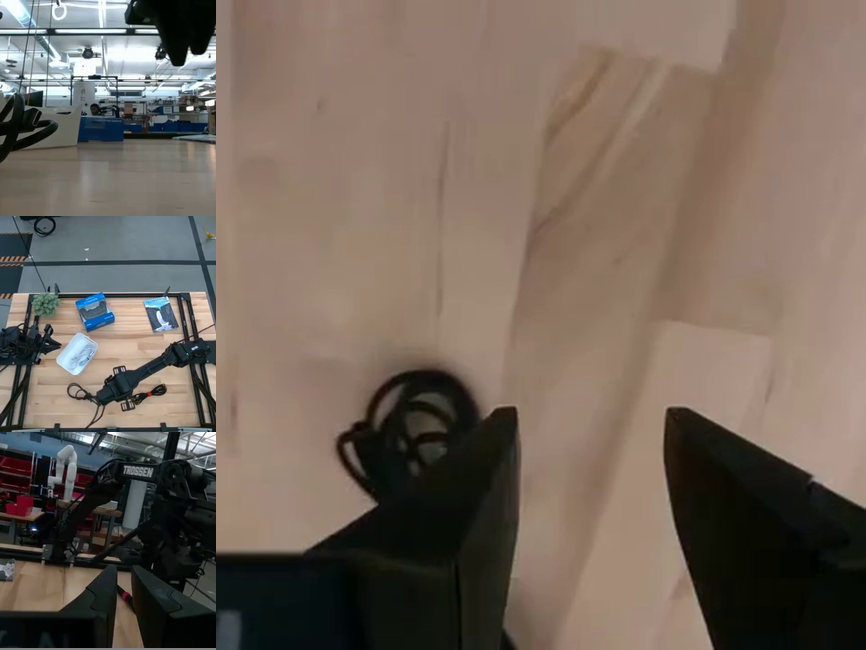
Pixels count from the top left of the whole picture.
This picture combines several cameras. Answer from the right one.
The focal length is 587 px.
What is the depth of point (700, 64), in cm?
17.1
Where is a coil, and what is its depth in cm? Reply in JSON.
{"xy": [404, 428], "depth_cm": 20.5}
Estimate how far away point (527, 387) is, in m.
0.207
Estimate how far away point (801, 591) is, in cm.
6.2
